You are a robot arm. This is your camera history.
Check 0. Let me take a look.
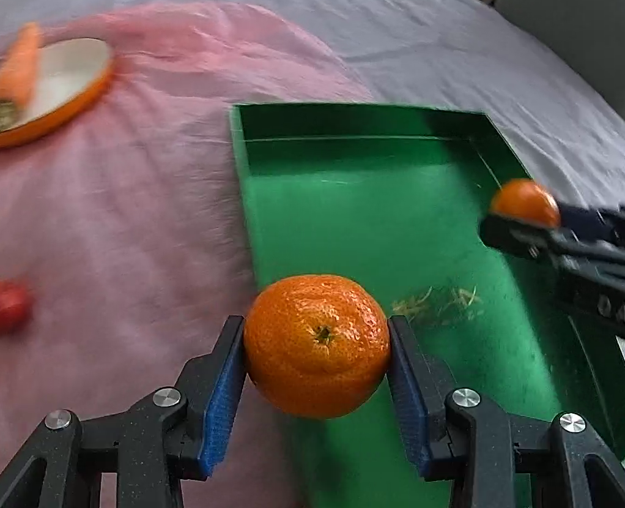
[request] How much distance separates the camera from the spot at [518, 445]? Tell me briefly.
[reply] Roughly 6.3 centimeters from the viewpoint.
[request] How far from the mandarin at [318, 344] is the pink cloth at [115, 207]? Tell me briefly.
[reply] Best guess: 17.9 centimeters.
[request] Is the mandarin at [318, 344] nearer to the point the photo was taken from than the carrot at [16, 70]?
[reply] yes
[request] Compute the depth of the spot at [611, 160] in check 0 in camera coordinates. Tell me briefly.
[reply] About 34.5 centimeters.
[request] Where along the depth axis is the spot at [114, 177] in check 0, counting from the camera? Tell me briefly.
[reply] Roughly 22.4 centimeters.
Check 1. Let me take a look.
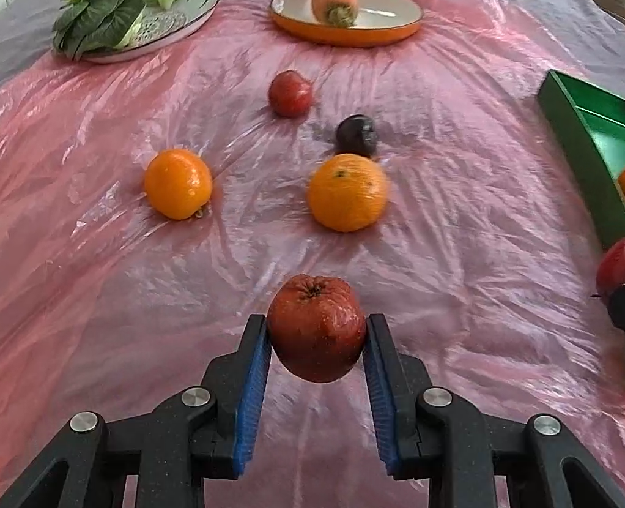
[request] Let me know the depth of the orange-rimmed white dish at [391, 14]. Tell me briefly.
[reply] 35.9 centimeters, roughly.
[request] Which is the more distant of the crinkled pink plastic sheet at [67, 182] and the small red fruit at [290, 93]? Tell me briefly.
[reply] Farther: the small red fruit
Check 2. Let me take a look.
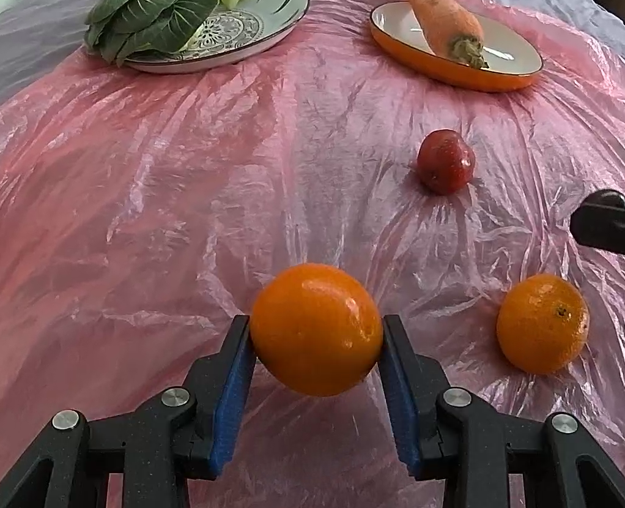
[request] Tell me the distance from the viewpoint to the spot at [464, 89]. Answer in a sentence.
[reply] It's roughly 25.8 centimeters from the lens.
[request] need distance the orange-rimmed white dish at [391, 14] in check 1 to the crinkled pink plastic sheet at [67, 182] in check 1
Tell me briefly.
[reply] ~37.2 centimeters
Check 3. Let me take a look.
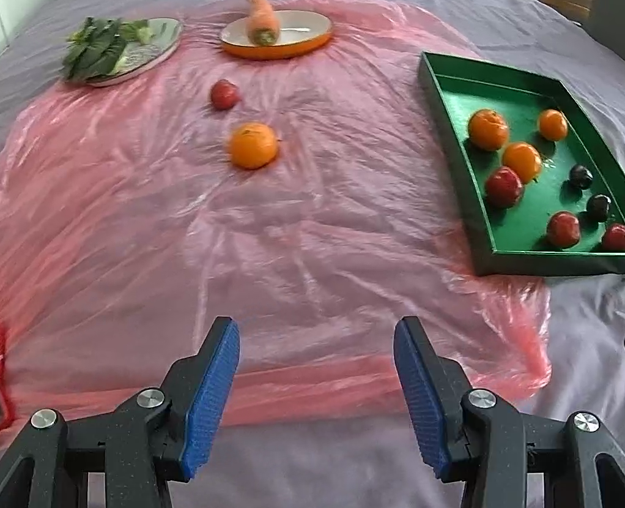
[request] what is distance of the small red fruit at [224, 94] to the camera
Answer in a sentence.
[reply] I'd estimate 37.6 centimeters.
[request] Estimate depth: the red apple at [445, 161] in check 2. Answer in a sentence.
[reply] It's about 17.9 centimeters away.
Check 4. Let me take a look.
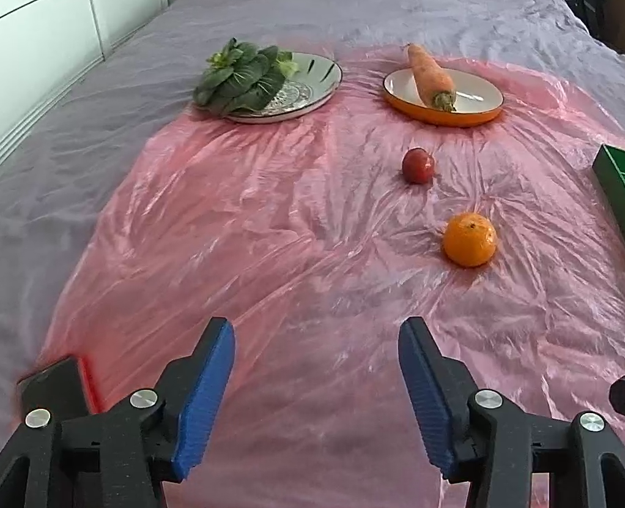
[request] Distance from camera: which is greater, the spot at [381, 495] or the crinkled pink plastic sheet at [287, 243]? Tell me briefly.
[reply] Probably the crinkled pink plastic sheet at [287, 243].
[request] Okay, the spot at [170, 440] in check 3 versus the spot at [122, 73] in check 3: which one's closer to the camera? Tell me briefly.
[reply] The spot at [170, 440] in check 3, I think.
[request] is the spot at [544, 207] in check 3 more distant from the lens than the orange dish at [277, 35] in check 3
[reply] no
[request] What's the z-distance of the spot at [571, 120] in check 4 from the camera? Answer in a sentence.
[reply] I'd say 41.3 centimeters.
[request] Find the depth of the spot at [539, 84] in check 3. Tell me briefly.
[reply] Estimated at 41.7 centimeters.
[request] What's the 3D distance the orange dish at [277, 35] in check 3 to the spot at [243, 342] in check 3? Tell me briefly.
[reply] Estimated: 42.8 centimeters.
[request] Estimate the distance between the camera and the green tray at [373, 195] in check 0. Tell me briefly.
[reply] 25.8 centimeters, roughly.
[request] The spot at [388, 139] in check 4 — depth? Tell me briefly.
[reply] 39.4 centimeters from the camera.
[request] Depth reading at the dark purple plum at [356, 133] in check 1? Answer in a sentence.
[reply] It's roughly 23.2 centimeters from the lens.
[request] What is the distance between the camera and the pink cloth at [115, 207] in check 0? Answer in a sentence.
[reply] That's 21.2 centimeters.
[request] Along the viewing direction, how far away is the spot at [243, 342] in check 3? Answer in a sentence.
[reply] It's about 23.9 centimeters away.
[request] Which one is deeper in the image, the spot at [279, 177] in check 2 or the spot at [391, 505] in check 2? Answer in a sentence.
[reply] That's the spot at [279, 177] in check 2.
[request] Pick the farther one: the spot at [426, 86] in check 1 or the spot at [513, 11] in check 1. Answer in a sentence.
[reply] The more distant is the spot at [513, 11] in check 1.
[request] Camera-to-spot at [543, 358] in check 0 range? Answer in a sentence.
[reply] The depth is 21.2 centimeters.
